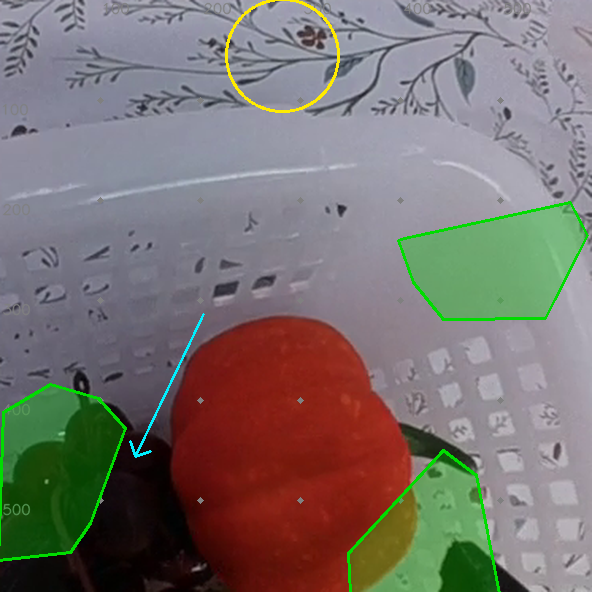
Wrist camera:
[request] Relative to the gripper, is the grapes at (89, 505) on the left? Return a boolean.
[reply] True
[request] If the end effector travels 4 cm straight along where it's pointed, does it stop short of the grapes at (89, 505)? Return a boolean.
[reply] False
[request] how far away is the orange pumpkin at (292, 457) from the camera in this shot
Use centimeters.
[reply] 11 cm
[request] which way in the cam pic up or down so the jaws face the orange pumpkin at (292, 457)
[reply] Up
